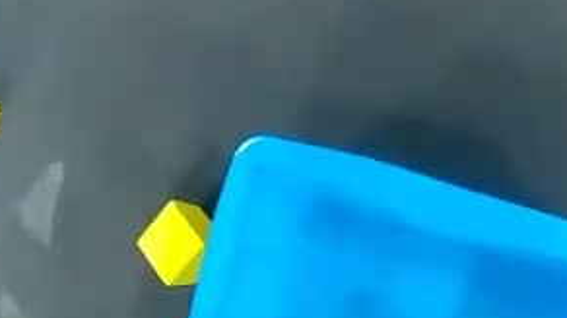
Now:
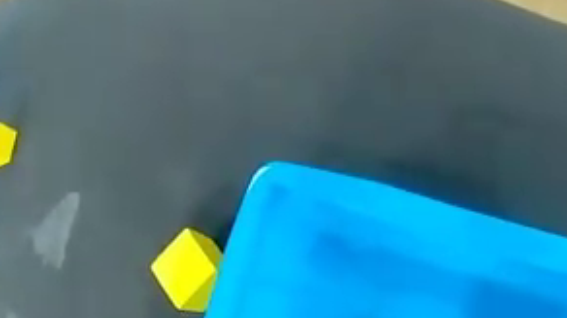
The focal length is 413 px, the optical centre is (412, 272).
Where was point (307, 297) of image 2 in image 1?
[300, 268]
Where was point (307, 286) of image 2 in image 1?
[300, 255]
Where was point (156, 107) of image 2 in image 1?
[137, 69]
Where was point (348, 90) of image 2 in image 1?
[340, 43]
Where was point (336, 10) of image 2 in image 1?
out of view
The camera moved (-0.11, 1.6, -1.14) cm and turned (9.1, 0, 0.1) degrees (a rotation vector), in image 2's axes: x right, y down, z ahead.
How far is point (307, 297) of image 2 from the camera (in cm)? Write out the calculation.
Same point in image 1: (300, 268)
Lens distortion: small
Without the rotation = (300, 268) rotated by (-9.1, 0, -0.1) degrees = (299, 334)
Shift in y = 334 − 297 = 37 px
Pixels from centre = 334 − 272 = 62 px
Depth = (focal length × move down − pixels from centre × move ahead) ÷ shift = (413 × 1.6 − 62 × (-1.14)) ÷ 37 = (660.8 − (-70.68)) ÷ 37 = 731.48 ÷ 37 = 19.8 cm
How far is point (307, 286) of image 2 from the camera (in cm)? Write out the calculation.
Same point in image 1: (300, 255)
Lens distortion: small
Without the rotation = (300, 255) rotated by (-9.1, 0, -0.1) degrees = (299, 321)
Shift in y = 321 − 286 = 35 px
Pixels from centre = 321 − 272 = 49 px
Depth = (focal length × move down − pixels from centre × move ahead) ÷ shift = (413 × 1.6 − 49 × (-1.14)) ÷ 35 = (660.8 − (-55.86)) ÷ 35 = 716.66 ÷ 35 = 20.5 cm
